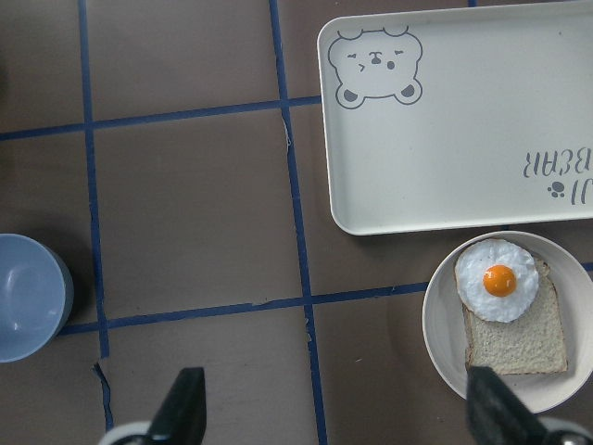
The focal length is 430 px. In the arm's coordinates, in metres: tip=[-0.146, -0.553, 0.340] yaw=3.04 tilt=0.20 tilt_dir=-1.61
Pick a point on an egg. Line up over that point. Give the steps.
Egg: pixel (497, 278)
Spot straight below the gripper: (314, 301)
Offset right in the image ≈ 0.196 m
Offset up in the image ≈ 0.026 m
Image right, in the arm's axes = (cos(yaw), sin(yaw)) = (cos(3.04), sin(3.04)) = (-0.995, 0.101)
Image up, in the arm's axes = (-sin(yaw), cos(yaw)) = (-0.101, -0.995)
Move = offset right × image right + offset up × image up = 0.196 × (-0.995, 0.101) + 0.026 × (-0.101, -0.995) = (-0.198, -0.006) m
Goal = tip + move = (-0.146, -0.553) + (-0.198, -0.006) = (-0.344, -0.559) m
Distance to move = √((-0.198)² + (-0.006)²) = 0.198 m
Lined up to begin with (within 0.02 m)? 0.198 ≥ 0.02, so no
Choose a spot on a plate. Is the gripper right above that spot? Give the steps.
Plate: pixel (542, 391)
Spot straight below the gripper: (314, 301)
Offset right in the image ≈ 0.251 m
Offset up in the image ≈ -0.099 m
Image right, in the arm's axes = (cos(yaw), sin(yaw)) = (cos(3.04), sin(3.04)) = (-0.995, 0.101)
Image up, in the arm's axes = (-sin(yaw), cos(yaw)) = (-0.101, -0.995)
Move = offset right × image right + offset up × image up = 0.251 × (-0.995, 0.101) + (-0.099) × (-0.101, -0.995) = (-0.240, 0.124) m
Goal = tip + move = (-0.146, -0.553) + (-0.240, 0.124) = (-0.386, -0.429) m
Distance to move = √((-0.240)² + 0.124²) = 0.270 m
Lined up (within 0.02 m)? 0.270 ≥ 0.02, so no
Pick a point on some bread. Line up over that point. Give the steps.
Bread: pixel (525, 345)
Spot straight below the gripper: (314, 301)
Offset right in the image ≈ 0.232 m
Offset up in the image ≈ -0.048 m
Image right, in the arm's axes = (cos(yaw), sin(yaw)) = (cos(3.04), sin(3.04)) = (-0.995, 0.101)
Image up, in the arm's axes = (-sin(yaw), cos(yaw)) = (-0.101, -0.995)
Move = offset right × image right + offset up × image up = 0.232 × (-0.995, 0.101) + (-0.048) × (-0.101, -0.995) = (-0.226, 0.071) m
Goal = tip + move = (-0.146, -0.553) + (-0.226, 0.071) = (-0.372, -0.482) m
Distance to move = √((-0.226)² + 0.071²) = 0.237 m
Lined up to begin with (within 0.02 m)? 0.237 ≥ 0.02, so no
